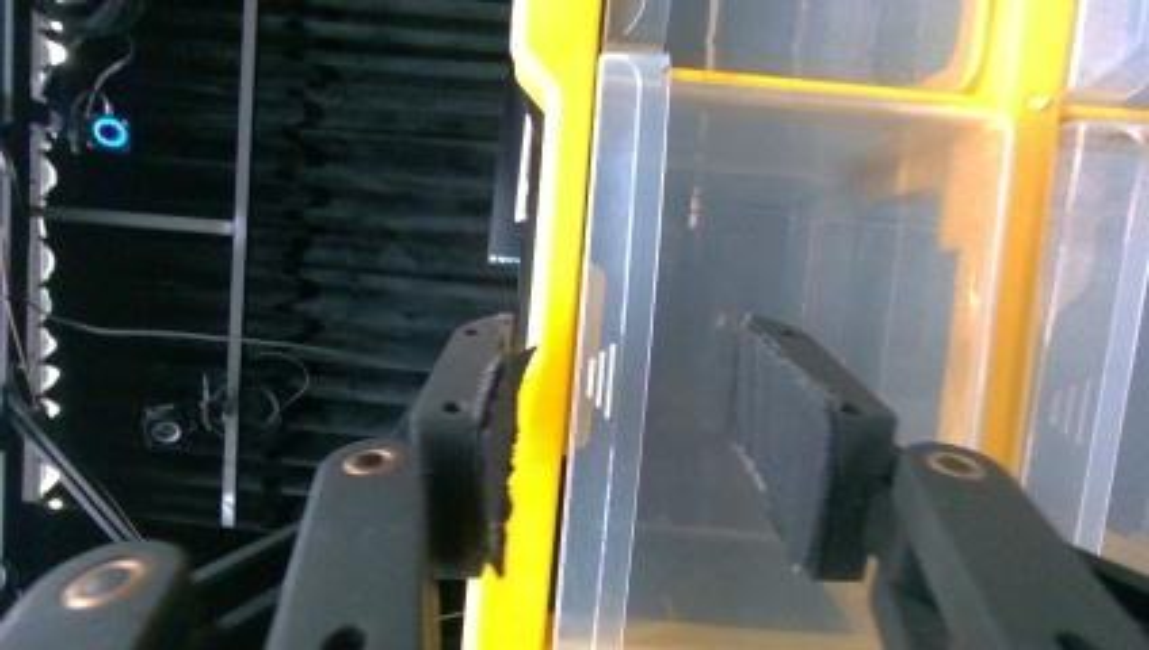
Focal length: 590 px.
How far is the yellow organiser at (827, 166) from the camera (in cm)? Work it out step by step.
Actual size ≈ 12.2 cm
Edge pixels: (532, 323), (1136, 323)
Size in pixels = 1136 − 532 = 604 px
Distance = focal length × actual size / size in pixels = 590 × 12.2 / 604 = 11.9 cm
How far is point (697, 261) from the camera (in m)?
0.127
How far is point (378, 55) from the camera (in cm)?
200.4
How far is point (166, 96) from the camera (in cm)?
190.5
